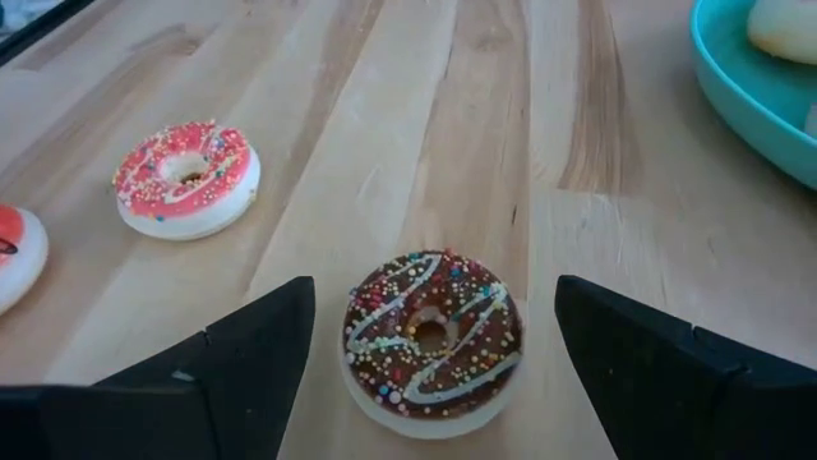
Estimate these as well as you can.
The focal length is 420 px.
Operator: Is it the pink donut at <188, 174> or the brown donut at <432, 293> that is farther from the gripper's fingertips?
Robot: The pink donut
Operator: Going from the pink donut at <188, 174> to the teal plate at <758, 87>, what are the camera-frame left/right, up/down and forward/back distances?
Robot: Right 0.236m, up 0.042m and forward 0.027m
